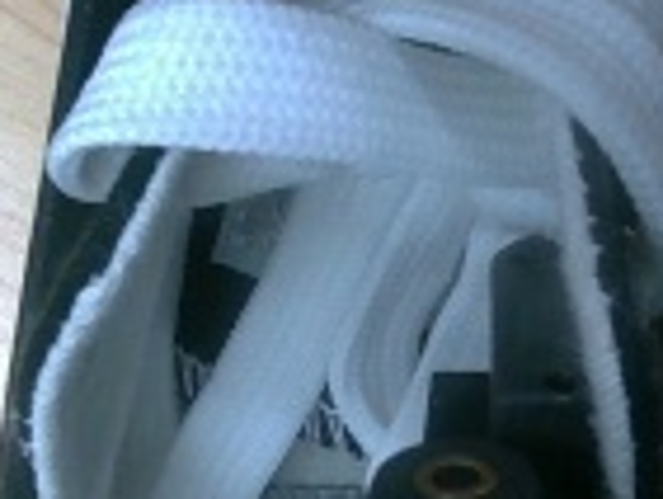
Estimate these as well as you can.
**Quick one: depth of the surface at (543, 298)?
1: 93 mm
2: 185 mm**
1

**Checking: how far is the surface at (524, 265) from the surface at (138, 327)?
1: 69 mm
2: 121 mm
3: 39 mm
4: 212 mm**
3

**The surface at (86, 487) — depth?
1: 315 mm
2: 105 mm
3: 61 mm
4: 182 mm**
2

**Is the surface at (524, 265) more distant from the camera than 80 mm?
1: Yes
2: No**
1

